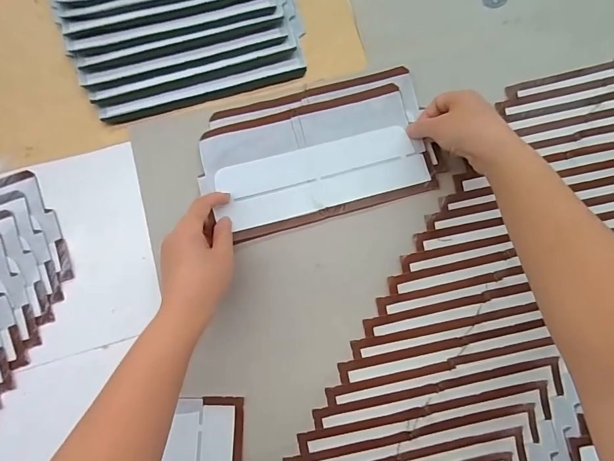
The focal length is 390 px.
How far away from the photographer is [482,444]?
37.6 cm

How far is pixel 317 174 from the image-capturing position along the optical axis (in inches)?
16.29

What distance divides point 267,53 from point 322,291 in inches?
10.91

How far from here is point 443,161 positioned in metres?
0.42

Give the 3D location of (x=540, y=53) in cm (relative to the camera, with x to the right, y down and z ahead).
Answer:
(26.7, -20.3, 44.7)

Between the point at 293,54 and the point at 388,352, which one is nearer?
the point at 388,352

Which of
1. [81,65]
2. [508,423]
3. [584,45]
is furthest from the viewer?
[584,45]

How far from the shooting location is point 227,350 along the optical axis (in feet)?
1.32

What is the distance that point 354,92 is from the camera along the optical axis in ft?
1.42

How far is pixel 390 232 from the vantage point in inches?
19.12

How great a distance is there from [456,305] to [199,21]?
1.390 ft

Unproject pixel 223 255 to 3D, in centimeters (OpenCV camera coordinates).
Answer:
(-7.7, 2.3, 35.7)

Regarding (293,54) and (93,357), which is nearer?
(93,357)

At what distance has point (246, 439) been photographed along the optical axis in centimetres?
38.1

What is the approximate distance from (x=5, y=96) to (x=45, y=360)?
0.946 ft

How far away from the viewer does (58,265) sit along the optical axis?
401 mm

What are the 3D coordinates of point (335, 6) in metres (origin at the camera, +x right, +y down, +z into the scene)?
(0.033, -0.256, 0.445)

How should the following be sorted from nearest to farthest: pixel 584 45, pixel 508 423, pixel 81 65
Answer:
pixel 508 423 → pixel 81 65 → pixel 584 45

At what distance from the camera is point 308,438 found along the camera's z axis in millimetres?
382

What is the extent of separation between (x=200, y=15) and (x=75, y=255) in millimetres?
300

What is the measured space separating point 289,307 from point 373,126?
221 mm

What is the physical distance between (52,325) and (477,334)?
0.43 m

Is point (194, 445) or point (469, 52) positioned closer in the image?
point (194, 445)
